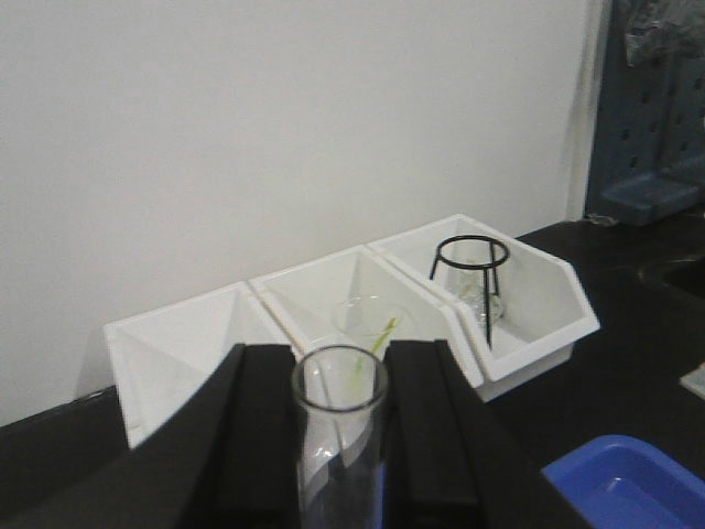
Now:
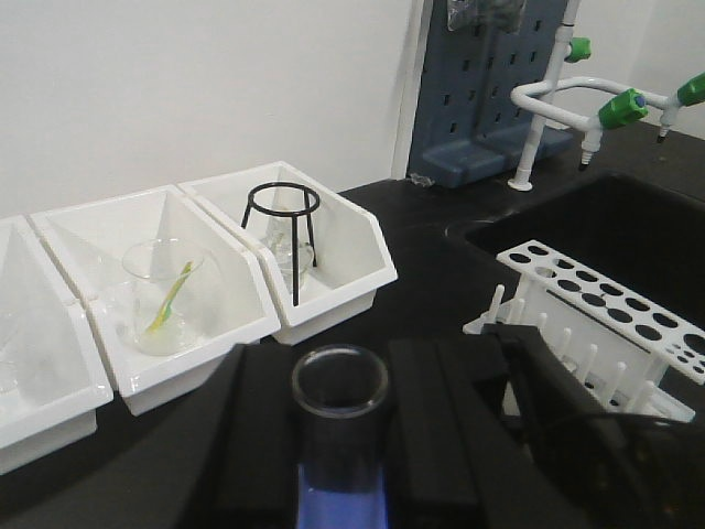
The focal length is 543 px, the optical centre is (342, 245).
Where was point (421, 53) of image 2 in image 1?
[594, 91]
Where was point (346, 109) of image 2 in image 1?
[517, 156]
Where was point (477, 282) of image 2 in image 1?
[691, 329]
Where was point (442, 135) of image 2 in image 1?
[622, 171]
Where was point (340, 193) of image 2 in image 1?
[520, 239]
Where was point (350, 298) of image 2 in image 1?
[552, 350]
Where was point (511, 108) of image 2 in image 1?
[699, 135]
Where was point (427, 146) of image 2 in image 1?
[606, 184]
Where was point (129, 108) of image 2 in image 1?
[323, 179]
